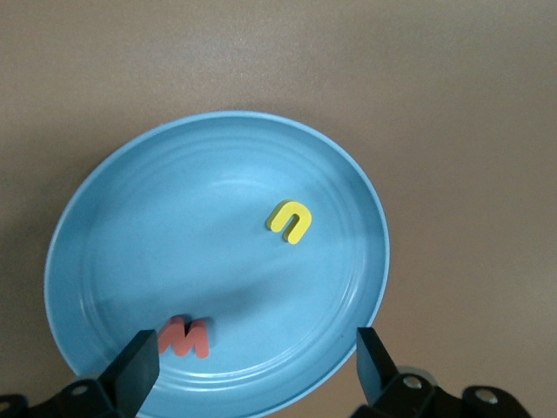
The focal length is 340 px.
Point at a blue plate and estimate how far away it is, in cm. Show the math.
Location: (130, 226)
Endpoints: (45, 264), (388, 264)
Apparent size = 388 - 45 = 343 px
True size ≈ 19.3 cm
Depth = focal length * true size / apparent size = 340 * 19.3 / 343 = 19.1 cm
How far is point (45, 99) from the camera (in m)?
0.165
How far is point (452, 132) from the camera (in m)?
0.238
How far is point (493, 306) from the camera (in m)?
0.298
